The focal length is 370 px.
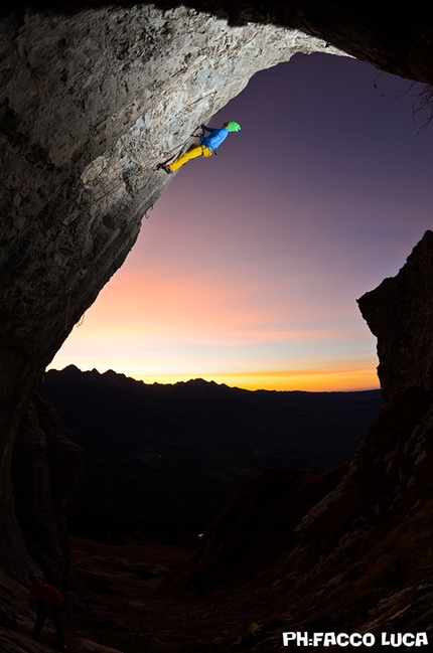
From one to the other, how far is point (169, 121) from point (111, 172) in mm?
2373

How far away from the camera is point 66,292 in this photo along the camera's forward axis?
541 inches

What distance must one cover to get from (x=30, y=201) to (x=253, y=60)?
315 inches

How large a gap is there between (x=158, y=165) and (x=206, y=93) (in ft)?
8.90

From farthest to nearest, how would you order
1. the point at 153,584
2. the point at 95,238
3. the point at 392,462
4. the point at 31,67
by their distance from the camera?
the point at 153,584
the point at 392,462
the point at 95,238
the point at 31,67

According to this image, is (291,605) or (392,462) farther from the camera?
(392,462)

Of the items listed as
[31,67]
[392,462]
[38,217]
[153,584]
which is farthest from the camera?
[153,584]

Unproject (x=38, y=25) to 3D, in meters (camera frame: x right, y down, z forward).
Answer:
(-2.80, -4.74, 5.83)

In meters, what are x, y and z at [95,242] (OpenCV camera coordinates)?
(-4.34, -2.99, 13.27)

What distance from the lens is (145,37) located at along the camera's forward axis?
26.1 feet

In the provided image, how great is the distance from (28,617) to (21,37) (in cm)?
1326

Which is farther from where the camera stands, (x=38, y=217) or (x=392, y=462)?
(x=392, y=462)

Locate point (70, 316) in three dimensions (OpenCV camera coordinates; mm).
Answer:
(-6181, -428, 15750)

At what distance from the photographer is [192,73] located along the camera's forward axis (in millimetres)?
10219

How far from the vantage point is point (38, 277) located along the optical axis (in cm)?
1174

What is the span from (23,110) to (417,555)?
13.2 metres

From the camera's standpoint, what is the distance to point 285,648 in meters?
8.99

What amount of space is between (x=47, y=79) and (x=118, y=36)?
5.86ft

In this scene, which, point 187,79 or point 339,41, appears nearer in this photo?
point 339,41

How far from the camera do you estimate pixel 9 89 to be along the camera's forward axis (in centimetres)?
645

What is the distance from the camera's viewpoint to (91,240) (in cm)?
1297

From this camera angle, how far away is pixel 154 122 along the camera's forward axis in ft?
35.7

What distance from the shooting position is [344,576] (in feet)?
40.8
